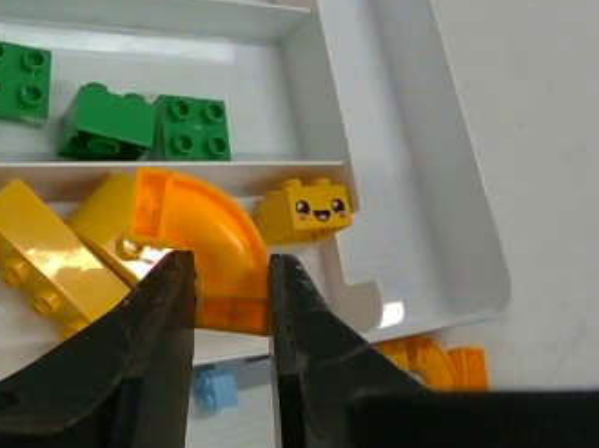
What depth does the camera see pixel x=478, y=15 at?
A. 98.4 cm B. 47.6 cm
B.

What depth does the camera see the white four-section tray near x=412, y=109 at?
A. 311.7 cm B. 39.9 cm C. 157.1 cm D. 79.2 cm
B.

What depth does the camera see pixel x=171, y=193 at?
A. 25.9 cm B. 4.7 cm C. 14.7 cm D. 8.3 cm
C.

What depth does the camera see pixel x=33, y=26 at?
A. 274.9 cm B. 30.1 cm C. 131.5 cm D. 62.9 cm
B.

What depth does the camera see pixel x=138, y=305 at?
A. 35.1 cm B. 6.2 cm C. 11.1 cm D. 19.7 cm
C.

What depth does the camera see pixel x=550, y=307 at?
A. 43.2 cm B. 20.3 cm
A.

